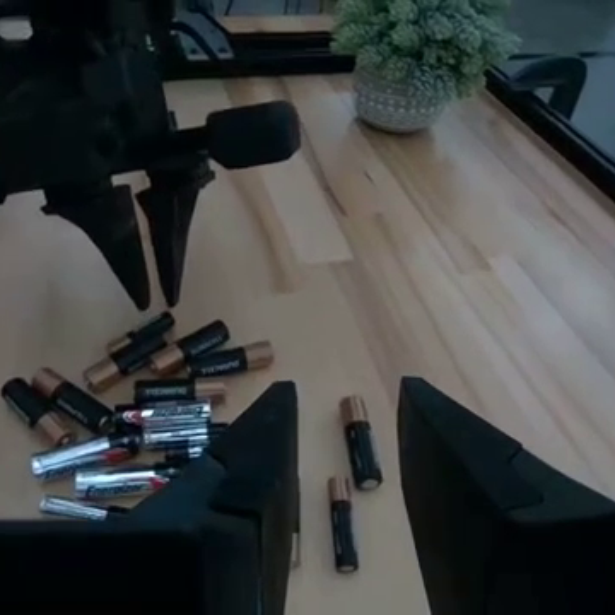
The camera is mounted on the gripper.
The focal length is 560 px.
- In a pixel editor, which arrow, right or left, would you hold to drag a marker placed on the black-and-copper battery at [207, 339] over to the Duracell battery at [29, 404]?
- Left
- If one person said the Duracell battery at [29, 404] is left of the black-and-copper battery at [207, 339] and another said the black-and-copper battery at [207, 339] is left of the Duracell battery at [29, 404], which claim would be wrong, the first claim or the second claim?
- The second claim
